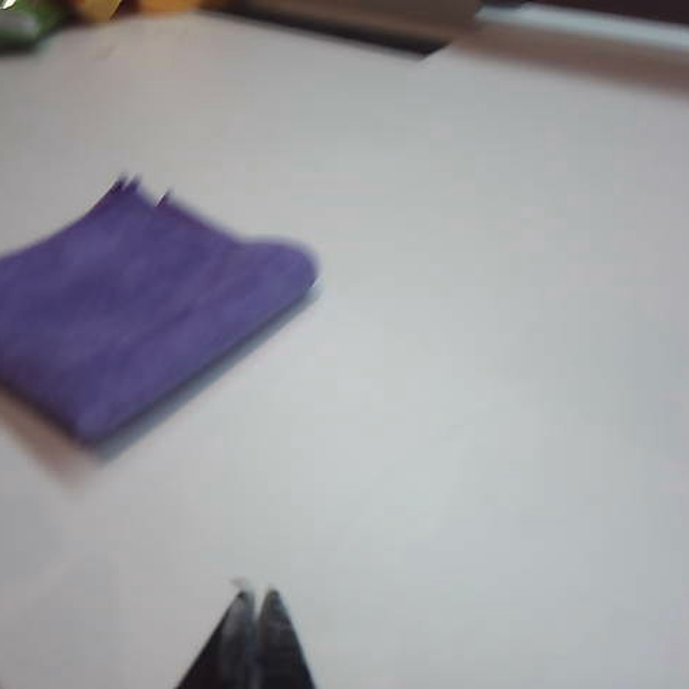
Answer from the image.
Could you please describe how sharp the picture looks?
Blurry and soft
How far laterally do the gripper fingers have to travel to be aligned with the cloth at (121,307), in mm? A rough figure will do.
101 millimetres left.
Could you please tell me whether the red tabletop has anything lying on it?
The tabletop is actually white, and there are things lying on it.
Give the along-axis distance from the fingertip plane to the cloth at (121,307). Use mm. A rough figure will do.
Approximately 236 millimetres.
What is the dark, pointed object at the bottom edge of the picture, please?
The gripper's tips
